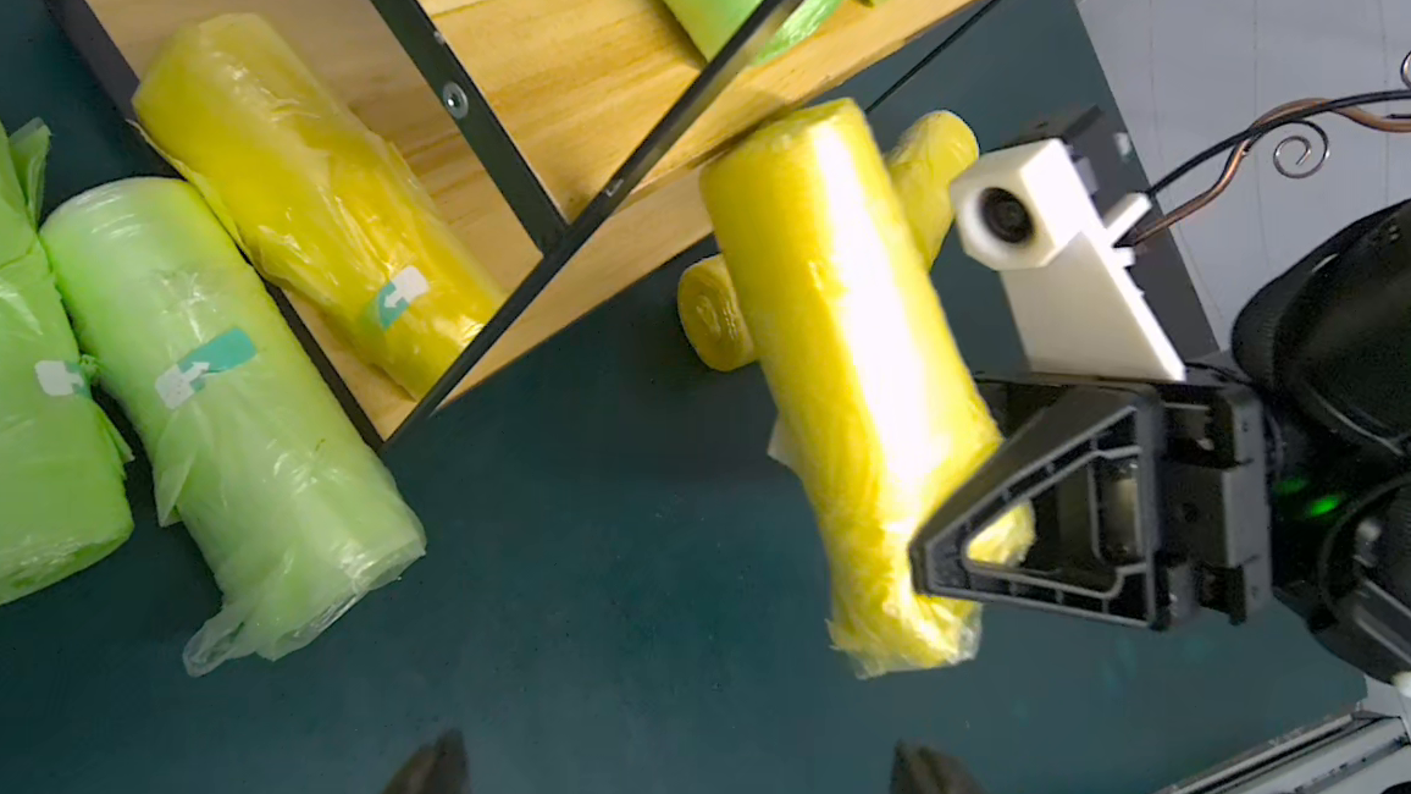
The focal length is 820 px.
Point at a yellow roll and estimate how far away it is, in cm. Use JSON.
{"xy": [326, 210], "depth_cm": 26.2}
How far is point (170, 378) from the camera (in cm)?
23.7
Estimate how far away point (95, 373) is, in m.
0.242
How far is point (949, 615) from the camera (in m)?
0.222
